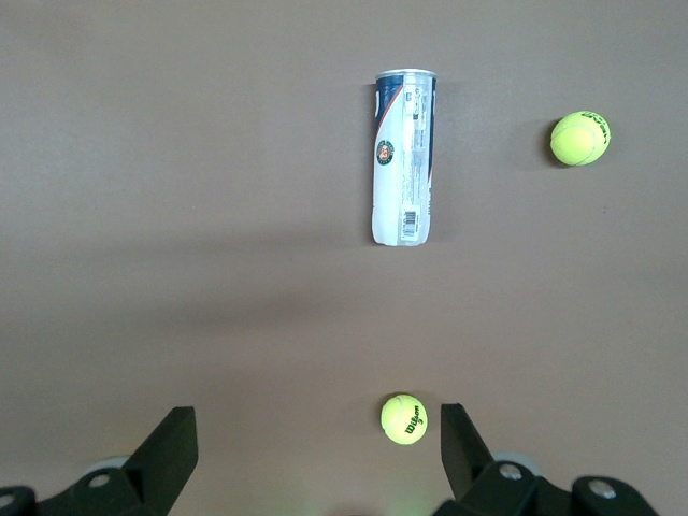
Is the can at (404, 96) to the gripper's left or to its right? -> right
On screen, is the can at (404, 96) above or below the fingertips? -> above
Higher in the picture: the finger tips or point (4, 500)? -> the finger tips
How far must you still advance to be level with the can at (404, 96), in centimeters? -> 34.9 cm
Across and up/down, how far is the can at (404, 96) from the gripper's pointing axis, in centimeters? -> 8.2 cm to the right, then 21.3 cm up
